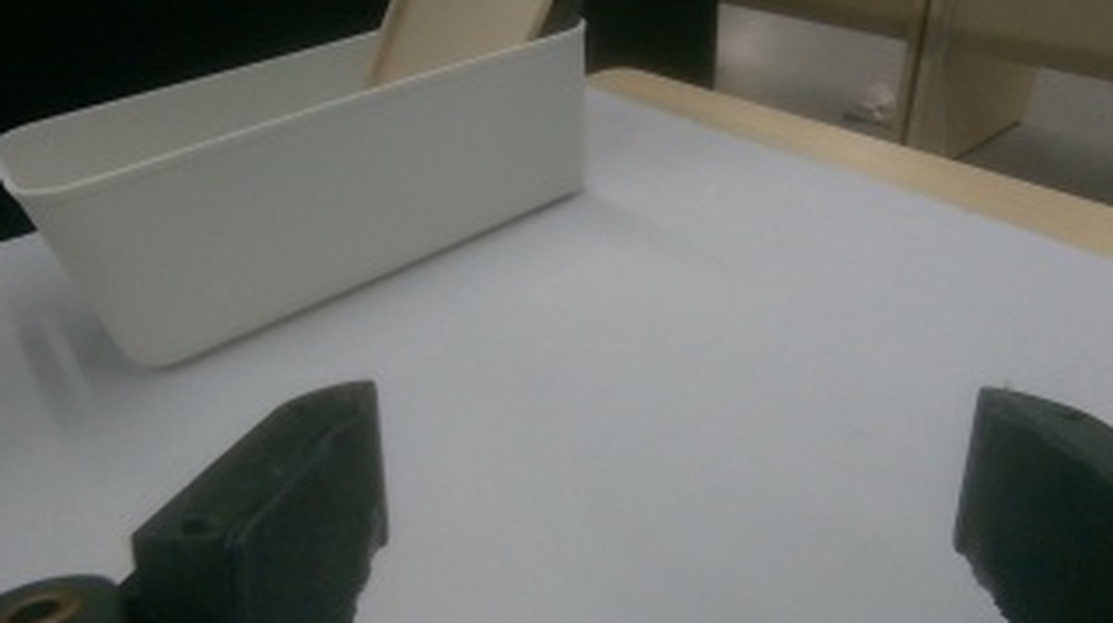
Of the bin and the case, which sits deeper in the scene?
The case is further.
how long the bin in real life
I'd put the bin at 25.9 centimeters.
